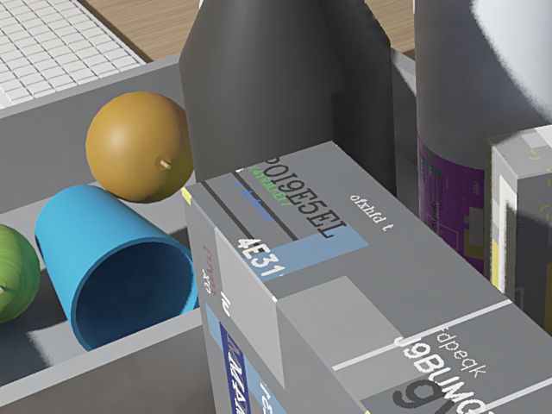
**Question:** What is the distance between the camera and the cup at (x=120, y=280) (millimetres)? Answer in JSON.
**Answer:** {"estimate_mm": 739}

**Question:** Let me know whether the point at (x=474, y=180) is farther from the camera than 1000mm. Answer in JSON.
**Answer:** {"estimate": false}

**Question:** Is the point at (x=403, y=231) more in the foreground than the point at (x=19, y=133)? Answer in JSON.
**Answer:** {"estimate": true}

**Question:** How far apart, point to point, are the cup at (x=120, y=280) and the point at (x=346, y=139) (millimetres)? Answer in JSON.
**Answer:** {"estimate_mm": 305}

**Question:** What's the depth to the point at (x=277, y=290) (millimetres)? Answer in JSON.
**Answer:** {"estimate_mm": 372}

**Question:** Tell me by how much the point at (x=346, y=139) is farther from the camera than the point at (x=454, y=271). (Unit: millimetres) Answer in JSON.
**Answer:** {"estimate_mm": 98}

